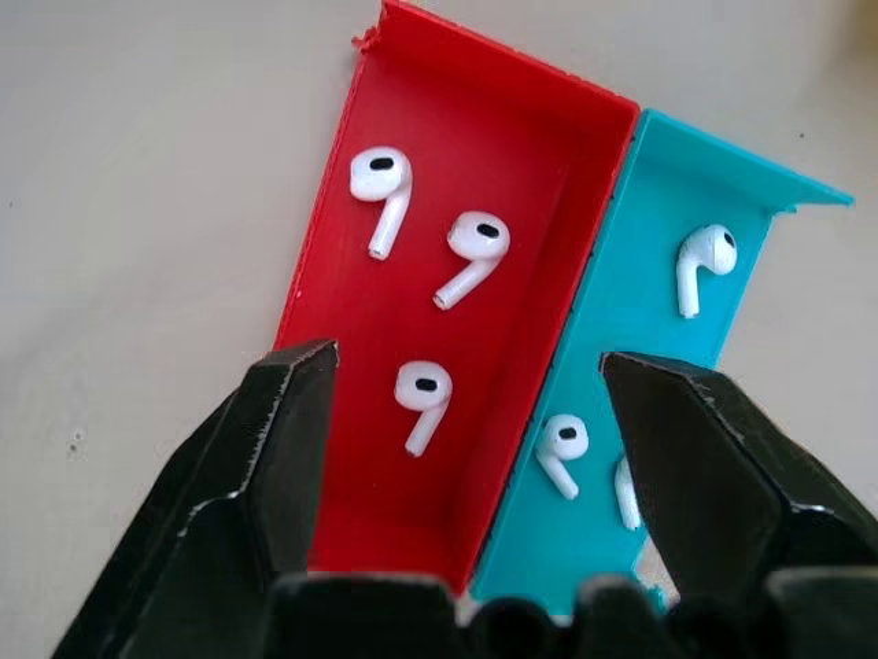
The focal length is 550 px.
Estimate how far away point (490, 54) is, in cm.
12.8
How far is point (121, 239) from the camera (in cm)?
15.1
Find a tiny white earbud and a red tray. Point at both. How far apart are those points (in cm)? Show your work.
Tiny white earbud: pixel (711, 247), depth ≈ 17.0 cm
Red tray: pixel (504, 136), depth ≈ 15.9 cm
Difference in the image plane ≈ 7.3 cm
Depth difference = 17.0 - 15.9 = 1.1 cm
Total distance = sqrt(difference in the image plane^2 + depth difference^2) = sqrt(7.3^2 + 1.1^2) = 7.4 cm
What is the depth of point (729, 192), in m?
0.17
